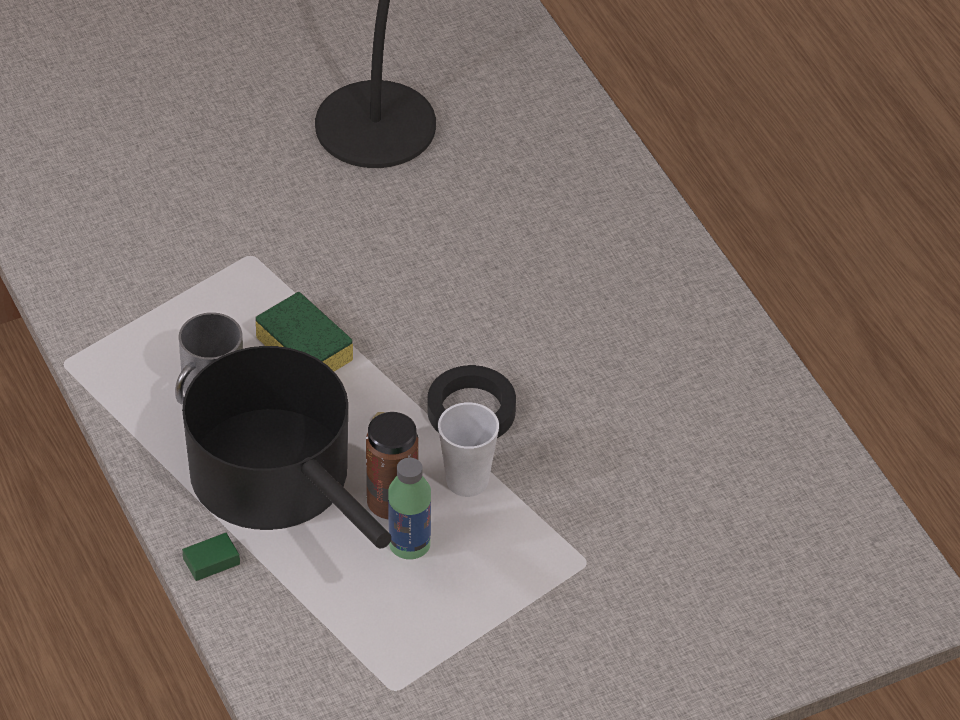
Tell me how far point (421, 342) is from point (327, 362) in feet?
0.442

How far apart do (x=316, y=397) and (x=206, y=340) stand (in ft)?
0.566

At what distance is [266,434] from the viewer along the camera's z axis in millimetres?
4075

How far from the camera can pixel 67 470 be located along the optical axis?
16.554 feet

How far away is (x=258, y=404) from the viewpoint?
4.094 m

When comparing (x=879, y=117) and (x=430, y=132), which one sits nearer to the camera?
(x=430, y=132)

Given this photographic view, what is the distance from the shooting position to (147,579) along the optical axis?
4906mm

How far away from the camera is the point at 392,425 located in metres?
3.911

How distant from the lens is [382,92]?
14.668ft

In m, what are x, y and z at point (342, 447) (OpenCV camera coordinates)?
(-0.166, 0.105, 3.962)

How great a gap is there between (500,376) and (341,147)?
464mm

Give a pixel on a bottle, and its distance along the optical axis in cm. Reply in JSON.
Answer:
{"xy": [410, 511], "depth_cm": 388.4}

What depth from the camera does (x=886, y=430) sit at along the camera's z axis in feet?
16.817

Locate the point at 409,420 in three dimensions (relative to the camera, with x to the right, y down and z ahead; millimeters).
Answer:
(-84, 72, 3917)

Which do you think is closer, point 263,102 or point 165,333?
point 165,333

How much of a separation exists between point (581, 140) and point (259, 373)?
25.33 inches

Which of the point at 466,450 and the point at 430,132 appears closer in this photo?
the point at 466,450

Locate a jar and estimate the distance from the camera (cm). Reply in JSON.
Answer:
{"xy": [385, 456], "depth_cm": 390.1}

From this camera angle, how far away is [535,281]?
4.263 meters
